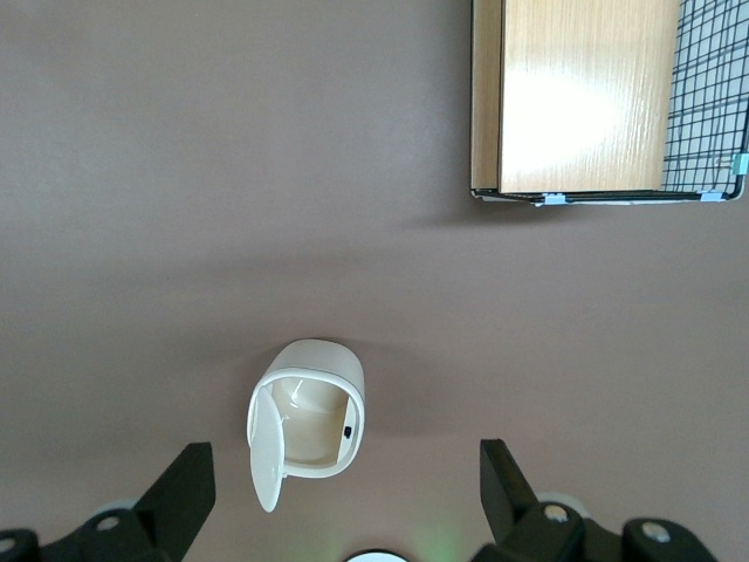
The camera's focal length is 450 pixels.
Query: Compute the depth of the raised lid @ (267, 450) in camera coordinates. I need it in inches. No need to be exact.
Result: Roughly 19 in.
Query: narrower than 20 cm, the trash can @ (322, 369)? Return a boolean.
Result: true
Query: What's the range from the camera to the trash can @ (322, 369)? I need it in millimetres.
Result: Its depth is about 515 mm.
